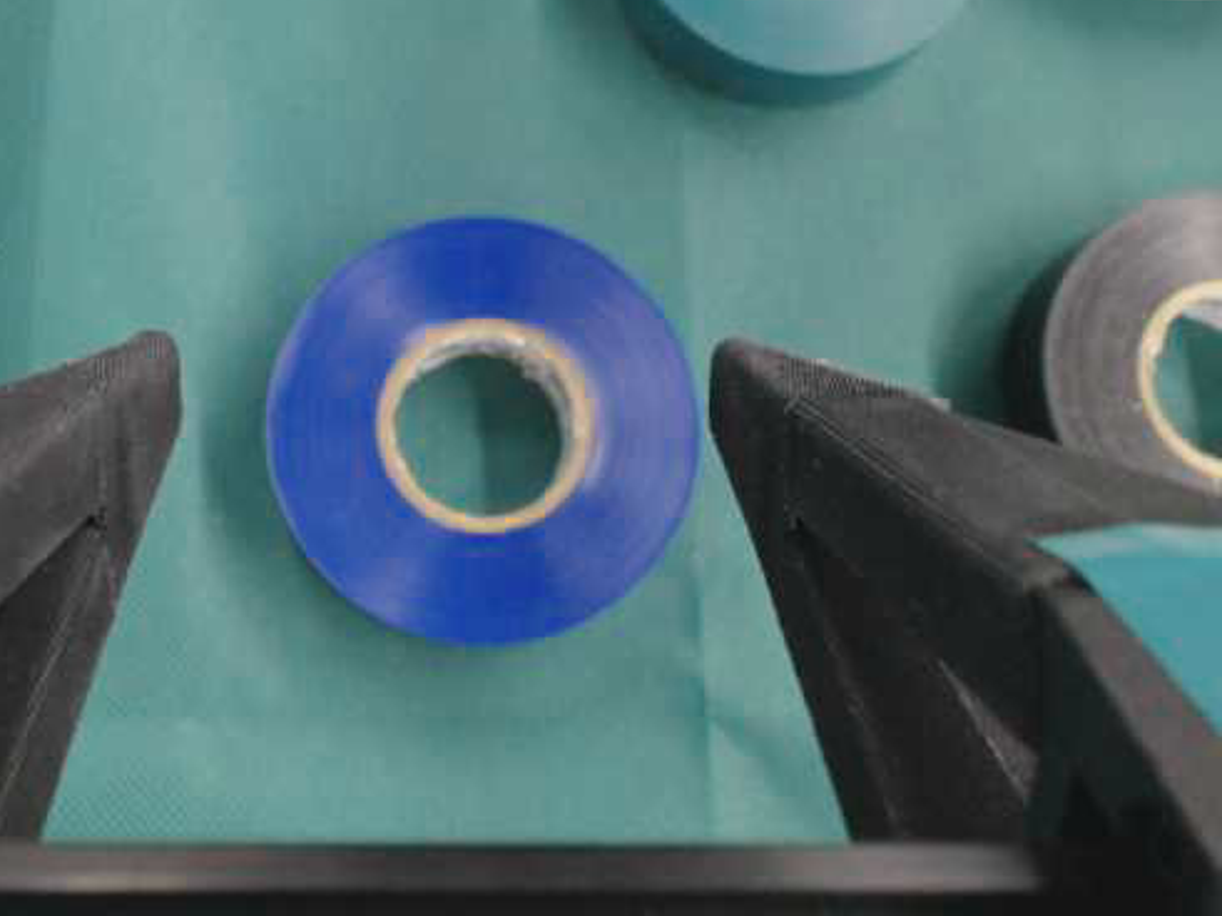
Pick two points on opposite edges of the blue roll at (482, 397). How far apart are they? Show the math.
True size ≈ 7.2 cm
Endpoints: (482, 220), (482, 643)
Apparent size = 643 - 220 = 423 px
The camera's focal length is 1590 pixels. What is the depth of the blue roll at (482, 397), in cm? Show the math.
Distance from the camera = focal length * true size / apparent size = 1590 * 7.2 / 423 = 27.1 cm
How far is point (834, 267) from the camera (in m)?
0.297
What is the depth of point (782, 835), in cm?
27.2
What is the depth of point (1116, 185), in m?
0.304
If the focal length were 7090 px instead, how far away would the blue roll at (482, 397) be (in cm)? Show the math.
Distance from the camera = focal length * true size / apparent size = 7090 * 7.2 / 423 = 120.7 cm
